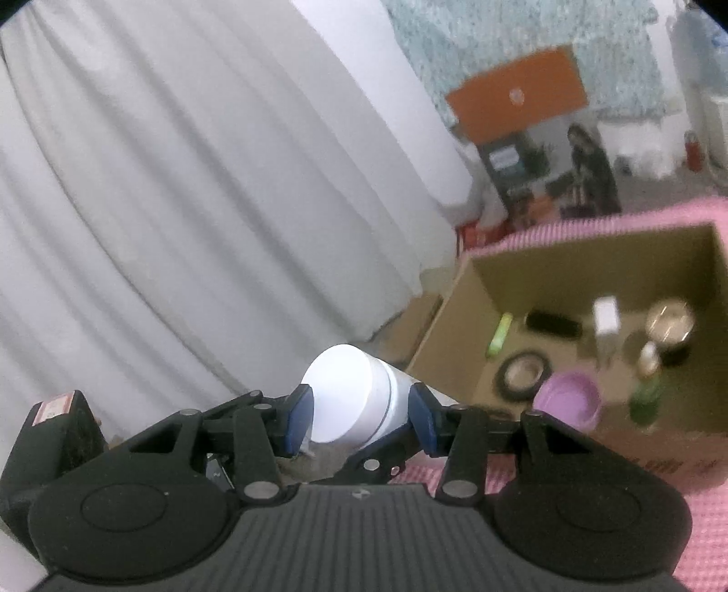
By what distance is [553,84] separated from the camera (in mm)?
725

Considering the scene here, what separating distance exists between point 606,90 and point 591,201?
2.408ft

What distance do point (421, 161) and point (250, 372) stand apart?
111.1 centimetres

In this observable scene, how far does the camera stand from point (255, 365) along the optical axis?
1.14 metres

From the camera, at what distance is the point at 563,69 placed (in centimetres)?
67.5

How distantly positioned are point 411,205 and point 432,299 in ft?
1.84

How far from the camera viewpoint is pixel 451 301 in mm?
363

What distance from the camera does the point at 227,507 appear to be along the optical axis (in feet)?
0.16

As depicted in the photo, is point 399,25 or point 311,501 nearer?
point 311,501

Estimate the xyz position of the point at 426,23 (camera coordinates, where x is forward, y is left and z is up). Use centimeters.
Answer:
(122.6, -32.0, 142.1)

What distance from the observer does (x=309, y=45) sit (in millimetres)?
1076

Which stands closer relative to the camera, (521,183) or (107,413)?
(107,413)

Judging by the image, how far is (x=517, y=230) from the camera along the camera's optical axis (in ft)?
3.76

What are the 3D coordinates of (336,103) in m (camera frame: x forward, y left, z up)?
(1.248, 0.108, 0.869)

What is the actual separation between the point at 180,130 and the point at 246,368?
874 millimetres

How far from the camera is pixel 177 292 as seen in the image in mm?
963

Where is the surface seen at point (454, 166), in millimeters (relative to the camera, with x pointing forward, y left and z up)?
(1581, -470, 728)

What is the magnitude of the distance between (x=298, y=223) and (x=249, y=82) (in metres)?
0.63

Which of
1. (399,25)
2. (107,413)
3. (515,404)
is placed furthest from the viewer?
(399,25)

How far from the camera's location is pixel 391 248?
1.50 metres

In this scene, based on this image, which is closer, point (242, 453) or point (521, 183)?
point (242, 453)

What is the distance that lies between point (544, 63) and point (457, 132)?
15.70 inches

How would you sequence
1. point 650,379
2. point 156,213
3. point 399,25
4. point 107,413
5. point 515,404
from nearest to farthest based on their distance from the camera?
point 650,379, point 515,404, point 107,413, point 156,213, point 399,25
